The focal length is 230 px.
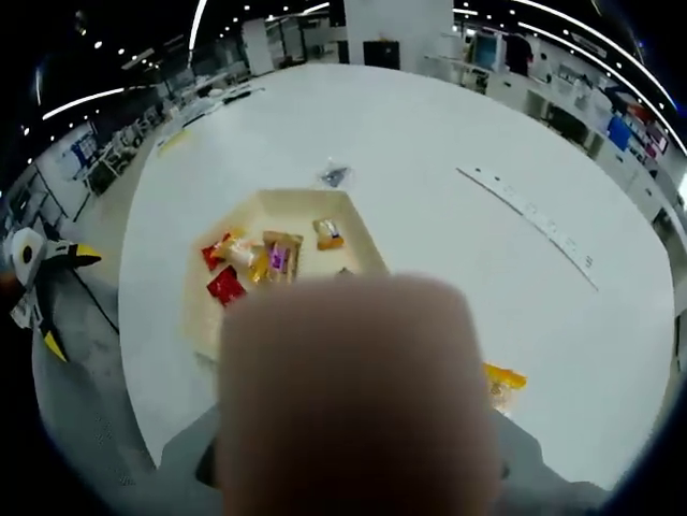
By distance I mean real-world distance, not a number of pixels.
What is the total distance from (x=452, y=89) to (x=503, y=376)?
87.8cm

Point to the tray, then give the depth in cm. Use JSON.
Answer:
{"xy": [199, 317], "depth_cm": 18.2}

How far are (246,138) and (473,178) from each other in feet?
1.571

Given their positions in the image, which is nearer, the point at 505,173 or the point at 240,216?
the point at 240,216

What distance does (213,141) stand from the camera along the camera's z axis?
476mm

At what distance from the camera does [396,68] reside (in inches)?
74.30

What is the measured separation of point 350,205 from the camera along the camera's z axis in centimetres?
22.6

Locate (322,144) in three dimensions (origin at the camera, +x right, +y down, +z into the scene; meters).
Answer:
(-0.047, -0.195, 0.373)

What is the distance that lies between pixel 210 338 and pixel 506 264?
311mm

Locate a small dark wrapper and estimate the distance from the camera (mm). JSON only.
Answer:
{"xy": [335, 174], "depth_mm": 295}

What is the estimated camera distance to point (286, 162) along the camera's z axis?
0.347 metres

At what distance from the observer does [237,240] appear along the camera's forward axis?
0.221 metres

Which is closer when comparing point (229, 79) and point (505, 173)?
point (505, 173)

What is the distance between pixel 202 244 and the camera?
0.223 meters

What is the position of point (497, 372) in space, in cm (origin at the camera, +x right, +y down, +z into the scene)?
(11.5, 9.1, 13.0)

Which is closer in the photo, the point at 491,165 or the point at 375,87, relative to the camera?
the point at 491,165

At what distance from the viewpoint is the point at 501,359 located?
15.2cm

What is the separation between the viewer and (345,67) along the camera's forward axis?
96.6 cm

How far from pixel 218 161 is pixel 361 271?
1.306 ft
